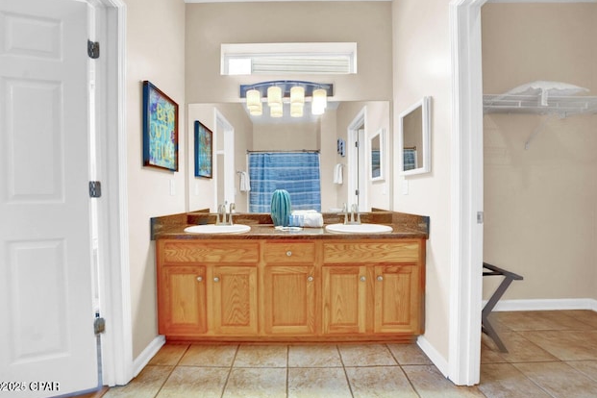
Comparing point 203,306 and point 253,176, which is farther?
point 253,176

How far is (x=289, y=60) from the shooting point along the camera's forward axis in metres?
2.60

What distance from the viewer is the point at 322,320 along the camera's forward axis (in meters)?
2.04

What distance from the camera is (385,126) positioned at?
2.57m

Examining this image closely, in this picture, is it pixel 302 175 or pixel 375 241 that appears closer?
pixel 375 241

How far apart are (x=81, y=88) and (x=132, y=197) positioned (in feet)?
2.01

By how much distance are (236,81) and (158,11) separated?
2.40 ft

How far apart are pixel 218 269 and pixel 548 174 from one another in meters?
2.94

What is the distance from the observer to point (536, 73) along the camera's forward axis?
264cm

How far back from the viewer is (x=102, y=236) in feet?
5.31

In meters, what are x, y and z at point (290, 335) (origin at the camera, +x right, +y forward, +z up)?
(-0.05, 2.04, -0.93)

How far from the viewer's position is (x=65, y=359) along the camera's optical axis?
1.55 meters

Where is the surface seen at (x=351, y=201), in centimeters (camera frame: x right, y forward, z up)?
(46, 261, -2)

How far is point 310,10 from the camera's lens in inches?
102

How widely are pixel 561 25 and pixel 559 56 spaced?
269 mm

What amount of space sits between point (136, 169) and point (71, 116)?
1.31ft

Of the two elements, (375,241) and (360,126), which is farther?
(360,126)

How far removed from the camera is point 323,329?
80.1 inches

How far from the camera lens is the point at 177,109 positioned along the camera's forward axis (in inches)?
93.1

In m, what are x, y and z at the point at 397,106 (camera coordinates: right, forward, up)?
(0.82, 2.47, 0.76)

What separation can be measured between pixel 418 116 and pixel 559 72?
170cm
